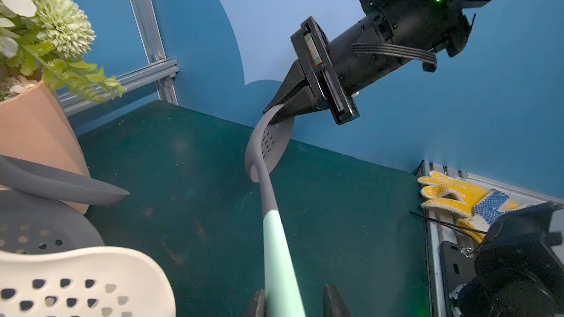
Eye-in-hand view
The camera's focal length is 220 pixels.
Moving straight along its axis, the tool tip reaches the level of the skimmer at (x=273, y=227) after 2.5 cm.
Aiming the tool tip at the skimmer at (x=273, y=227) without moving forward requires 1.0 cm to the left and 1.0 cm up.
